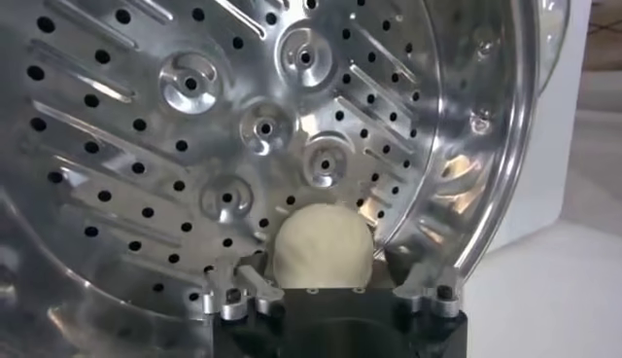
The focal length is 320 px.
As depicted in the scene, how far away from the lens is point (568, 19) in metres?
0.485

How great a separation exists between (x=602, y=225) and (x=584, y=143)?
0.423 m

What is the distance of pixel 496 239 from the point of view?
1.940 ft

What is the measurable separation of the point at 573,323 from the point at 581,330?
0.012 metres

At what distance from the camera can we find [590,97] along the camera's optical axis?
46.26 inches

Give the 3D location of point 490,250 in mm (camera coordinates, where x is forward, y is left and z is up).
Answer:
(597, -332, -123)

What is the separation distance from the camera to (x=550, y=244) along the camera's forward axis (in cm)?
60.0

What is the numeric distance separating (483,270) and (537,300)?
3.44 inches

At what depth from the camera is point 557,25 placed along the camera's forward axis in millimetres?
475

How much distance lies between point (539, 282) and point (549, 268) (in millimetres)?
47

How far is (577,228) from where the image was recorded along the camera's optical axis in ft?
2.079

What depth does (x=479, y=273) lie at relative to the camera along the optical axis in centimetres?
55.3

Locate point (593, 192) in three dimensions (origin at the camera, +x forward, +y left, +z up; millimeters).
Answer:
(733, -647, -17)

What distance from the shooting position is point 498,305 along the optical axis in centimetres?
49.1

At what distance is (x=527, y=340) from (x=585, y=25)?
1.612 ft

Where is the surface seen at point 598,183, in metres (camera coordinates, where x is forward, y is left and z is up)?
(0.759, -0.682, 0.004)

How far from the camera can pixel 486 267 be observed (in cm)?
56.5

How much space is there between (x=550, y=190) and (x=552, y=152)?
8.1cm
